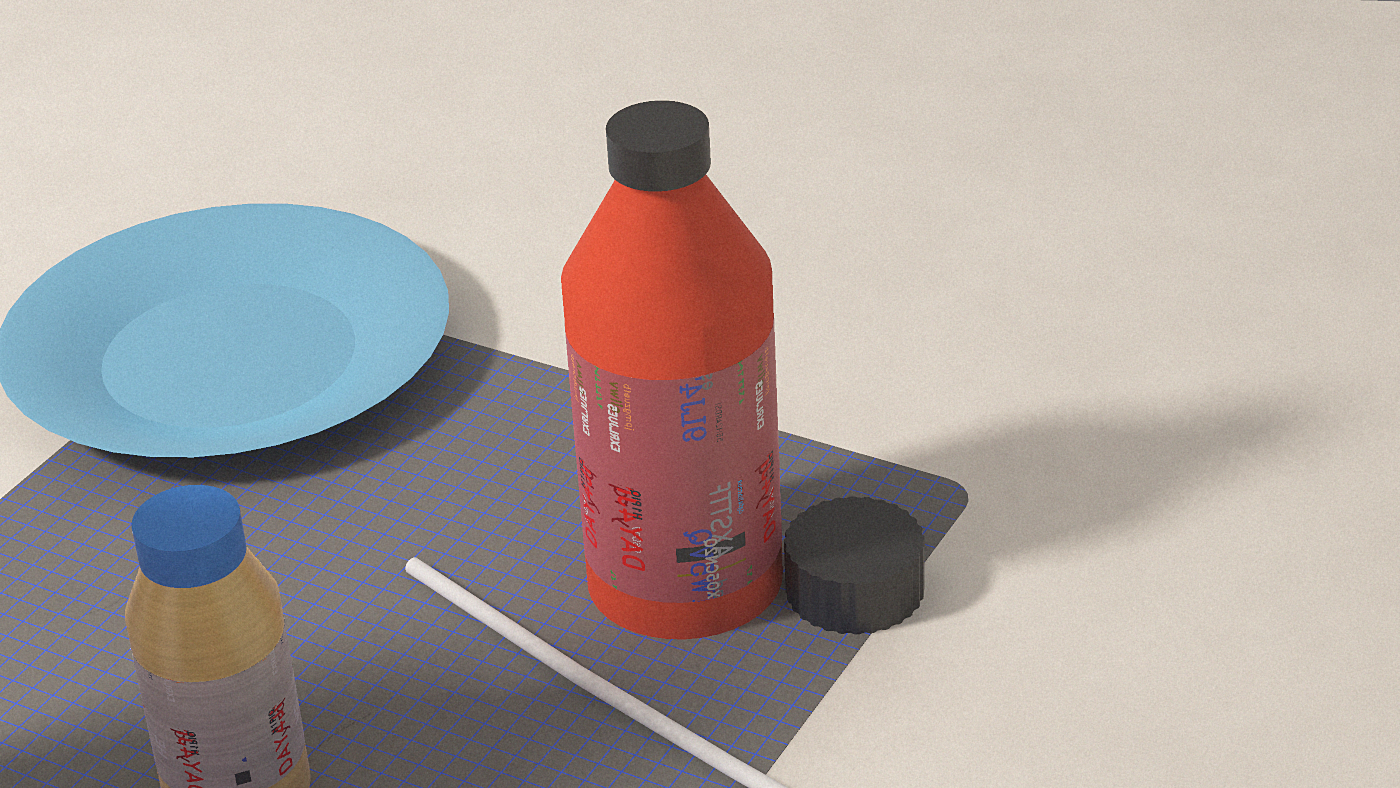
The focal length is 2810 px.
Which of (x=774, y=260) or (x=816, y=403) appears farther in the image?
(x=774, y=260)

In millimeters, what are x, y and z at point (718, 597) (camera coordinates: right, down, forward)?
(6, 64, 876)

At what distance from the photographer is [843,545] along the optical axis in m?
0.885

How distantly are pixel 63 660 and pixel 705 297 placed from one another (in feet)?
0.797

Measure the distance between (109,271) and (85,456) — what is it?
10.0 cm

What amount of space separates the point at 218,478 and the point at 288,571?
6.0 centimetres

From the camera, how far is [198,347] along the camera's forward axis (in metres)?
1.023

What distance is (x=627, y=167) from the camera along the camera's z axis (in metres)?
0.806

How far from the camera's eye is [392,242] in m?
1.051

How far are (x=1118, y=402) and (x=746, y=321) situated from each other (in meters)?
0.202

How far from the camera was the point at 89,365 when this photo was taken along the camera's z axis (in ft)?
3.323

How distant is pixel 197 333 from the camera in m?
1.030

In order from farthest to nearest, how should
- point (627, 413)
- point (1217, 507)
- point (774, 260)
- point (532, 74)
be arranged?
point (532, 74)
point (774, 260)
point (1217, 507)
point (627, 413)

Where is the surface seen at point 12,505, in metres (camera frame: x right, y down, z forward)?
(-0.234, 0.038, 0.956)

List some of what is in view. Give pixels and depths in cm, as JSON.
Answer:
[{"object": "cap", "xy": [854, 565], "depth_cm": 87.7}, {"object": "plate", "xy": [222, 330], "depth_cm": 103.1}]

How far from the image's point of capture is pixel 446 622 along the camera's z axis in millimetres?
895

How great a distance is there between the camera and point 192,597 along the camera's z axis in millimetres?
776
